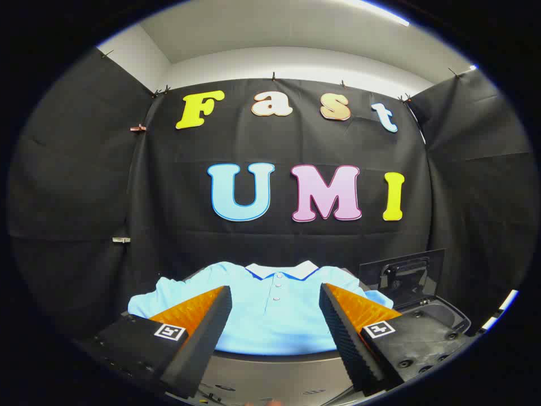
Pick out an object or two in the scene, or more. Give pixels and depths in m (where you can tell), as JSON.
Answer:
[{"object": "polo shirt", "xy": [271, 315]}, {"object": "washing machine lid", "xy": [406, 276], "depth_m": 0.390}]

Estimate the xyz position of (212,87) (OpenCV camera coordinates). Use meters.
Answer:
(-0.374, -0.852, 0.914)

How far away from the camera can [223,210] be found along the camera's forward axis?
0.855m

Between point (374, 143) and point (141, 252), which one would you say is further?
point (374, 143)

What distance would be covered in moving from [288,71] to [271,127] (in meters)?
0.604

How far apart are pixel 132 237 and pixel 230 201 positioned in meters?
0.608

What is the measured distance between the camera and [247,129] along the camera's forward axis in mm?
898

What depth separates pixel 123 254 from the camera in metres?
0.736

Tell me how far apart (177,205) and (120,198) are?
1.160 ft

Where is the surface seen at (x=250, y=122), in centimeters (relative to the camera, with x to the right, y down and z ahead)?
(-11.0, -49.4, 90.2)

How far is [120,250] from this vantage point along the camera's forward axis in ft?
2.344

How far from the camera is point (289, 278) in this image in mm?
326

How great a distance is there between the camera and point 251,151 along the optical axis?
888mm

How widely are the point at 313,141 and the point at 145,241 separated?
107.6cm

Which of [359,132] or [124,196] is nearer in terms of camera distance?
[124,196]

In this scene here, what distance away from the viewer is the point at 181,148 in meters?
0.871

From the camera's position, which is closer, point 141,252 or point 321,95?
point 141,252

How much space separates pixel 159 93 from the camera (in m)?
0.890
